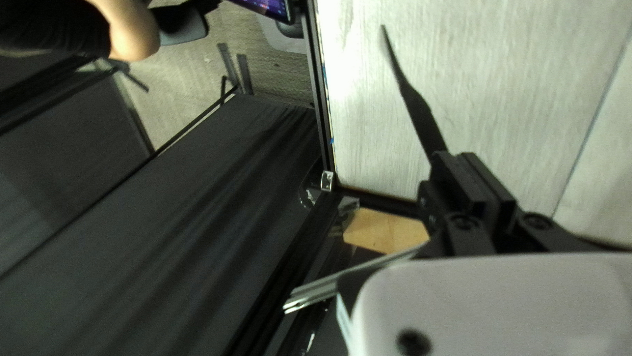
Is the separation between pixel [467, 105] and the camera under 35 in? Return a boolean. True
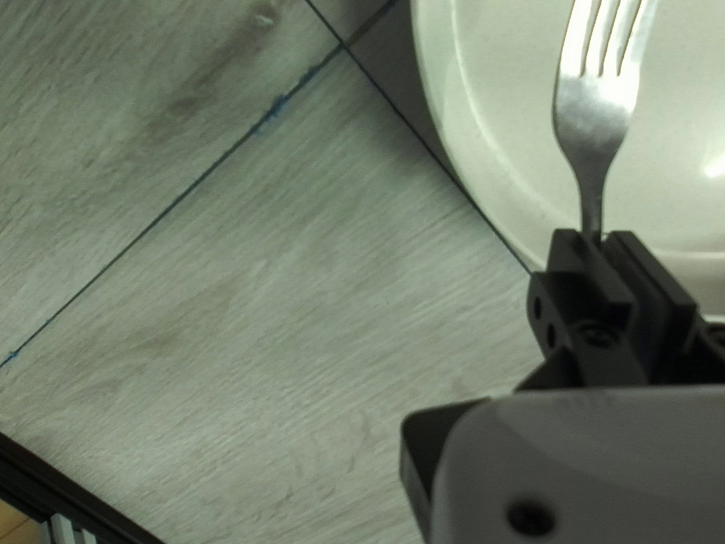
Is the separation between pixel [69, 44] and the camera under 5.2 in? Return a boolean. False
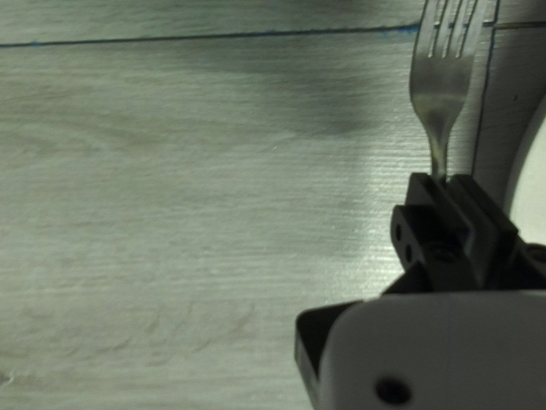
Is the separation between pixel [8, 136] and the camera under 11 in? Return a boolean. True
